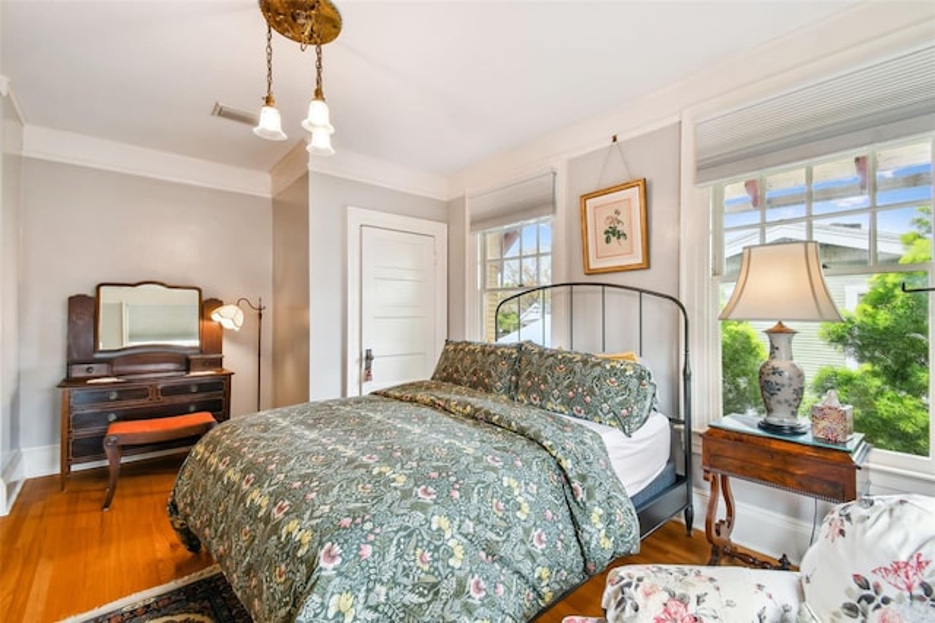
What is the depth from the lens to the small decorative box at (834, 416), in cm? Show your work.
Opposite edges: (831, 389), (831, 443)
Real span parallel to the image plane ≈ 20.7 cm
Apparent span = 443 - 389 = 54 px
Focal length ≈ 420 px
Distance = focal length · real span / apparent span = 420 · 20.7 / 54 = 161.0 cm
